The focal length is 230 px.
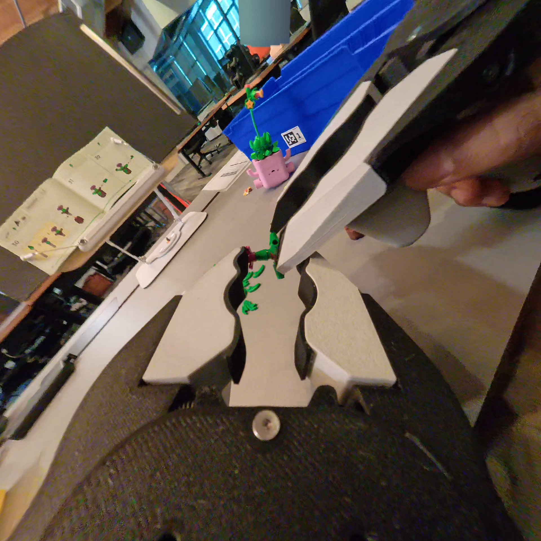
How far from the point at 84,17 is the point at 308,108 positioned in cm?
546.3

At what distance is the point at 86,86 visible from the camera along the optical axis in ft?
1.381

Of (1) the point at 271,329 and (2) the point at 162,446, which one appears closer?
(2) the point at 162,446

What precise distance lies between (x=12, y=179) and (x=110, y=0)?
21.969ft

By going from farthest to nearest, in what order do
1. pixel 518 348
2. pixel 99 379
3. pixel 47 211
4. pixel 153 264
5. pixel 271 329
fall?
1. pixel 153 264
2. pixel 47 211
3. pixel 271 329
4. pixel 518 348
5. pixel 99 379

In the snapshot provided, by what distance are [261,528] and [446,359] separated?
0.428 feet

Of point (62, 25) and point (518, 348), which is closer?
point (518, 348)

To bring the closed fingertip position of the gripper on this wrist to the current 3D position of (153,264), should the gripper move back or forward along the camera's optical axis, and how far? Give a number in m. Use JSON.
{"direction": "forward", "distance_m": 0.400}

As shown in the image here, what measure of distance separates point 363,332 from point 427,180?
0.233 feet

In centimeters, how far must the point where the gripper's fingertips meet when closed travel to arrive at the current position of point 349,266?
8.5

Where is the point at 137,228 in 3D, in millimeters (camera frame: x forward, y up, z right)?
(2303, 427, -1348)

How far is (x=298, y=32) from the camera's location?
6.998ft

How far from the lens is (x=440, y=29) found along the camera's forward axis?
0.267 ft

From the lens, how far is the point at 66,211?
400 mm

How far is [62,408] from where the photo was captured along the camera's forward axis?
38.6cm

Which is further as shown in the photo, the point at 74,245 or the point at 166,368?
the point at 74,245

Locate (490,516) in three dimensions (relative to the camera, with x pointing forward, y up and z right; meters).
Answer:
(0.041, -0.045, 0.040)

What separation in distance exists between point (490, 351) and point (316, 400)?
4.55 inches

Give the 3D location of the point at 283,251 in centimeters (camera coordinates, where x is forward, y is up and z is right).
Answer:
(11.8, 1.0, 0.6)

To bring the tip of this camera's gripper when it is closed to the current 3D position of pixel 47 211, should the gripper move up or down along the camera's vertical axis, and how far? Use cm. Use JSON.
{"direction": "up", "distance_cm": 8.7}

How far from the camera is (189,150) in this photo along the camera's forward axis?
14.661 ft

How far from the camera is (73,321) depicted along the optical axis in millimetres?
1747

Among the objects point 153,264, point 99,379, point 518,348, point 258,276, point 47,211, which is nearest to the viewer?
point 99,379

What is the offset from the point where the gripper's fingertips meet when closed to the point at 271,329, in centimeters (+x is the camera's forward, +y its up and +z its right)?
(5.9, -6.9, 0.1)

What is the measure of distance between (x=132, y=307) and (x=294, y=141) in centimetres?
46.0

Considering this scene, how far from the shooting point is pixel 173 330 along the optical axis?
7.8cm

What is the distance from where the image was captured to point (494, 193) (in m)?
0.126
